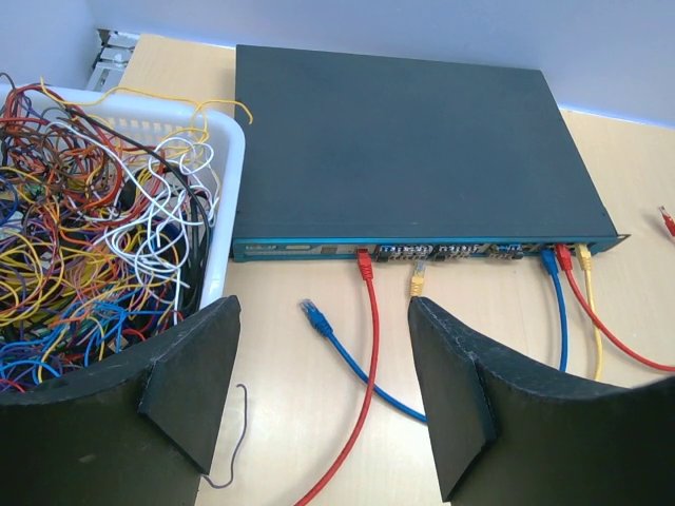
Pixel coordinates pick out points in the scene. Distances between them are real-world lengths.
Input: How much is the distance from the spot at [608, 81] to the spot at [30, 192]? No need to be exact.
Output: 0.75 meters.
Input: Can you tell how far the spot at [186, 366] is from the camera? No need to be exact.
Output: 0.10 meters.
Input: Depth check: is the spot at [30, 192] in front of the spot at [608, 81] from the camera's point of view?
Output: Yes.
